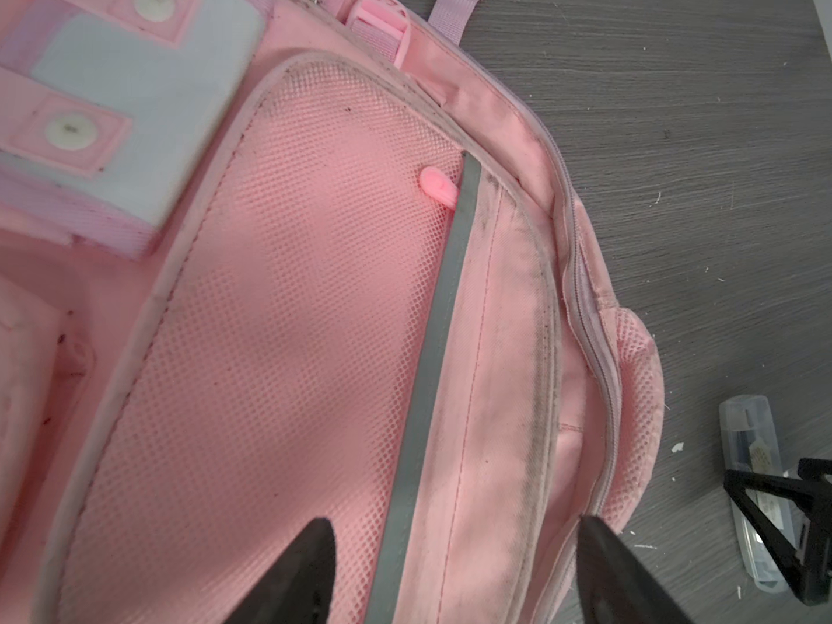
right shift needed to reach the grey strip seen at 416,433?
no
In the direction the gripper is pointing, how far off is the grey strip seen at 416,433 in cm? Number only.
5.6
